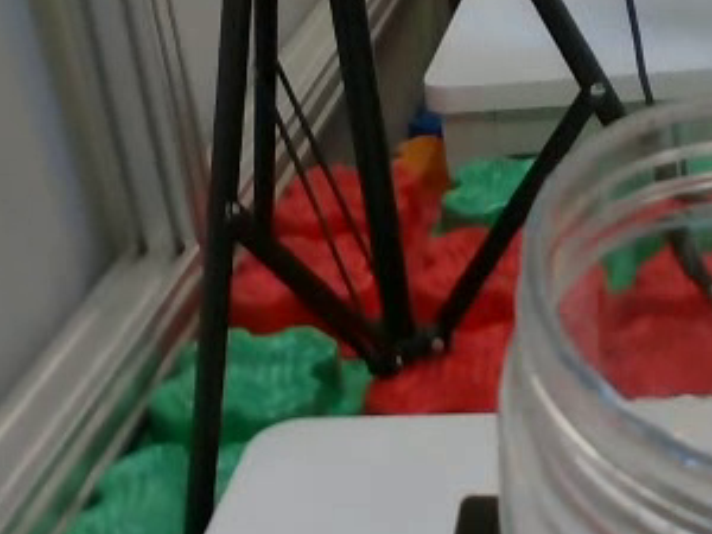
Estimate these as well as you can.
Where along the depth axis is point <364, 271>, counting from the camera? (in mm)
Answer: 1137
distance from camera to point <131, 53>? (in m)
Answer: 1.09
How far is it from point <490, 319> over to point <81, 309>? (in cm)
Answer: 30
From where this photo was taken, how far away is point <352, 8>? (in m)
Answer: 0.88
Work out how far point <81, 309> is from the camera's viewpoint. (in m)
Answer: 1.06
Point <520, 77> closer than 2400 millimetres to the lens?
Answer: yes
